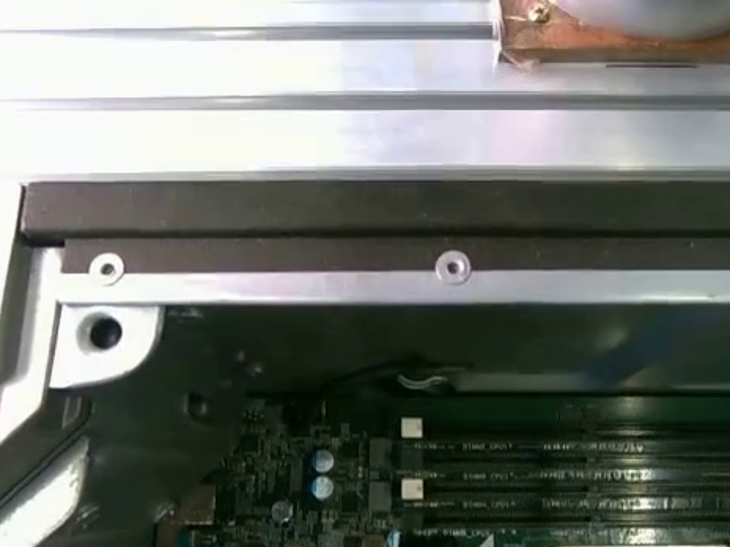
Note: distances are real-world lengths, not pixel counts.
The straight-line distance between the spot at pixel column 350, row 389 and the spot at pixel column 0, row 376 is 145mm.
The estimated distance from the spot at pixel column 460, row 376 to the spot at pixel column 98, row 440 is 129mm.
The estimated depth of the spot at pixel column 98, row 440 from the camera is 105mm.
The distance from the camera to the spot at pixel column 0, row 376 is 89mm.
